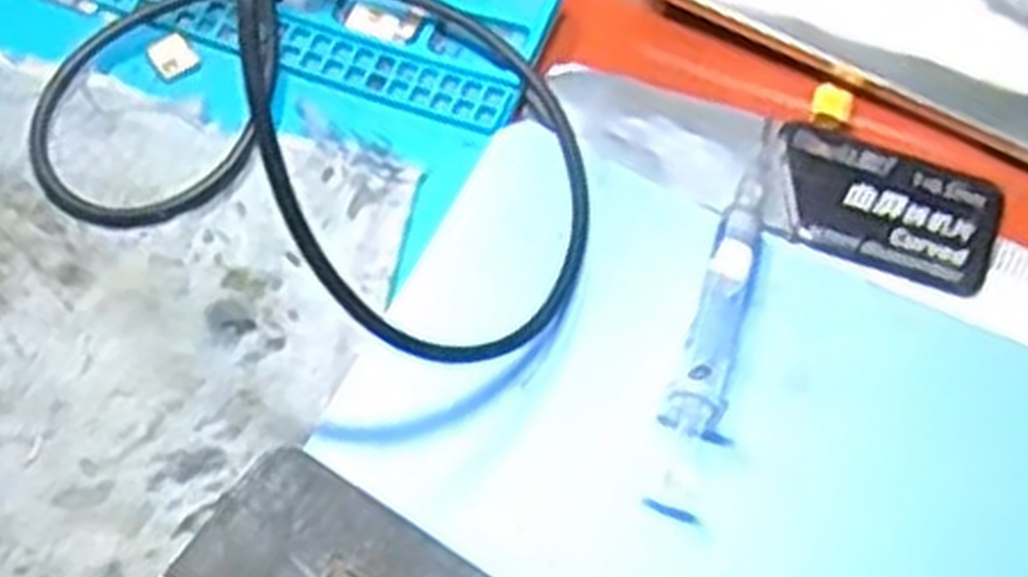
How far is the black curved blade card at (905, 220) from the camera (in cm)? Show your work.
Opposite edges: (781, 162), (998, 237)
Actual span ≈ 5.6 cm
Apparent span = √((998 − 781)² + (237 − 162)²) = 230 px
Focal length ≈ 1410 px
Depth = focal length × actual span ÷ apparent span = 1410 × 5.6 ÷ 230 = 34.3 cm
